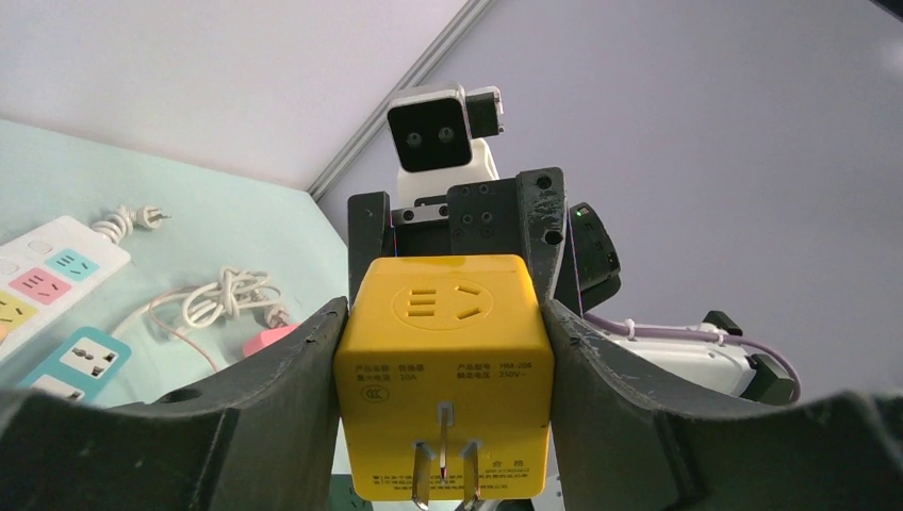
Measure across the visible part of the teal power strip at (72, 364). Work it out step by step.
Actual span ≈ 5.2 cm
Edge pixels: (57, 349), (98, 392)
Span in pixels = √((98 - 57)² + (392 - 349)²) = 59 px
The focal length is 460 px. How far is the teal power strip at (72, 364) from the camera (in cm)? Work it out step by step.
Distance from the camera = focal length × actual span / span in pixels = 460 × 5.2 / 59 = 40.5 cm
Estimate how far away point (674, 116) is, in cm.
78.1
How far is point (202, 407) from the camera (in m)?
0.066
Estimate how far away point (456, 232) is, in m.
0.224
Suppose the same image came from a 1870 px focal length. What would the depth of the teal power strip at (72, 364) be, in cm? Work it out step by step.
Distance from the camera = focal length × actual span / span in pixels = 1870 × 5.2 / 59 = 164.8 cm
